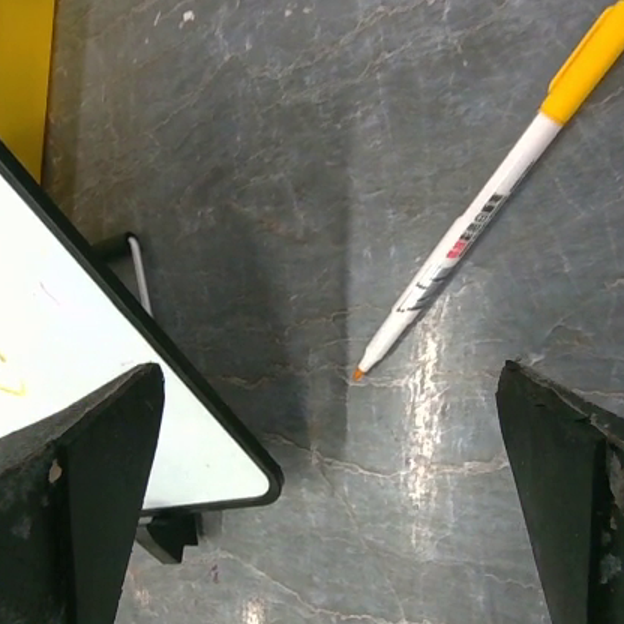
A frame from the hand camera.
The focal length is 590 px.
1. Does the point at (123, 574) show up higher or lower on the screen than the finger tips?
Lower
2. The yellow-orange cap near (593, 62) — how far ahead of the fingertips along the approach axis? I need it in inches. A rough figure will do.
About 4 inches
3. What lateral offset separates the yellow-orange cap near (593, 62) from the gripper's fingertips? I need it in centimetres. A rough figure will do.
9 centimetres right
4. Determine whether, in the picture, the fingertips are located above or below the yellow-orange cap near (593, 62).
Below
